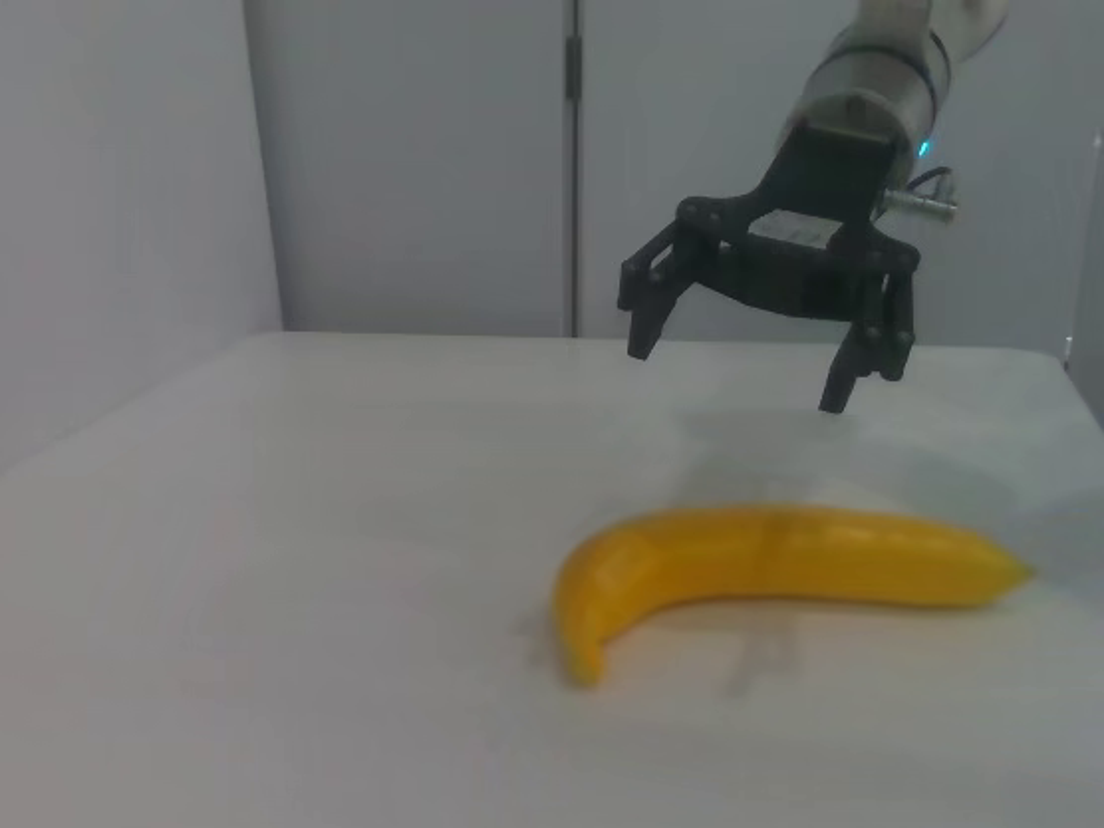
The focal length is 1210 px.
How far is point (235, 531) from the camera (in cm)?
59.3
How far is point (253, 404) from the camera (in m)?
0.788
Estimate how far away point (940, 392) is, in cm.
72.0
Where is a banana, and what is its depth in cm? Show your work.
Location: (656, 560)
Edge pixels: (554, 614), (962, 530)
Size in pixels = √((962 - 554)² + (614 - 530)²) = 417 px
Physical size ≈ 16.6 cm
Depth = focal length · physical size / size in pixels = 1210 · 16.6 / 417 = 48.2 cm
